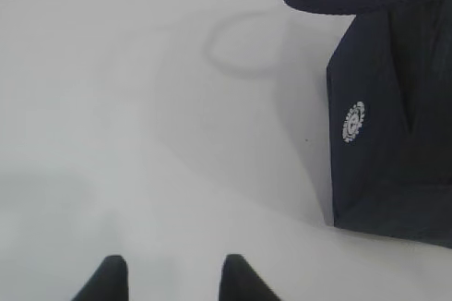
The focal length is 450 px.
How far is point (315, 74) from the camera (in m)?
0.513
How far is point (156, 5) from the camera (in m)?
0.613
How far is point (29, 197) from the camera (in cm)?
43.4
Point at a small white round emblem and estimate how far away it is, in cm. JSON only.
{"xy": [353, 122], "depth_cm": 36.9}
